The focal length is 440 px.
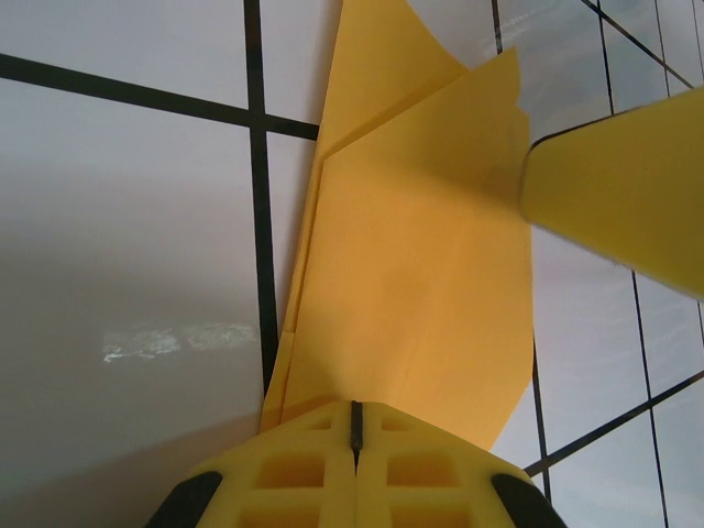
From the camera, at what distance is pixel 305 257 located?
0.318ft

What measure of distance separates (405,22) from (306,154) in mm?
58

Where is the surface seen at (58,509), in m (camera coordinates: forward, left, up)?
(0.066, 0.044, -0.037)

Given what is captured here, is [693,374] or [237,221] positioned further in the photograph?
[693,374]

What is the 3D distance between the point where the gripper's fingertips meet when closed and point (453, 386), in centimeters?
4.0

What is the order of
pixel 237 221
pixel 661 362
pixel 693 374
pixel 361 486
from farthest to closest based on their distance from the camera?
pixel 693 374
pixel 661 362
pixel 237 221
pixel 361 486

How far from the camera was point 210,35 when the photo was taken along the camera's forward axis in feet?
0.293

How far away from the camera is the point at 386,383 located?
0.105 m

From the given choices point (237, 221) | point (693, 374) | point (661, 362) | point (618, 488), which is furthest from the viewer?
point (693, 374)

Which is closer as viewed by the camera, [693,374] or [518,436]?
[518,436]

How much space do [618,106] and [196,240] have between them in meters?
0.236

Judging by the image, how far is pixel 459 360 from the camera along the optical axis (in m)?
0.124

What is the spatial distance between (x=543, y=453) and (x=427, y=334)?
0.071m

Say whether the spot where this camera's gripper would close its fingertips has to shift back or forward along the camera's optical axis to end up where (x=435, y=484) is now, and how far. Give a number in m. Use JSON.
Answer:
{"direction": "back", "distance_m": 0.022}

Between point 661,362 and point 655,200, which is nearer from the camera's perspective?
point 655,200

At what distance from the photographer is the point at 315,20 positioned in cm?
10.7

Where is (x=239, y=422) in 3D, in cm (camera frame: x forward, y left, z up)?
(8.4, 2.1, -3.0)

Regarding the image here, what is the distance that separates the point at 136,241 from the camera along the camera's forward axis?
0.077 m

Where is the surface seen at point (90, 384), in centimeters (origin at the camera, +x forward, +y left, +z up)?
(7.0, 4.2, -1.9)

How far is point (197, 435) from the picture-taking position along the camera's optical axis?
3.11 inches

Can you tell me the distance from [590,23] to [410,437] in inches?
9.21

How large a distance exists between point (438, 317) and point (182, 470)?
73 mm

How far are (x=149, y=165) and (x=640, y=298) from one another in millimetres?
230

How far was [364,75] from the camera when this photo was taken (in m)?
0.114

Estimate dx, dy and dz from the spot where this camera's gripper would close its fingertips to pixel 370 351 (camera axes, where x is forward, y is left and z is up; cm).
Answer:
(1.0, -0.3, 1.4)

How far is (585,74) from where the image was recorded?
0.672 ft

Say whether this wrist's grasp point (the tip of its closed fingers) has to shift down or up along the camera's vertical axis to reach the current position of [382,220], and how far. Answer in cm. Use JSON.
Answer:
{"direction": "up", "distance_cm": 4.6}
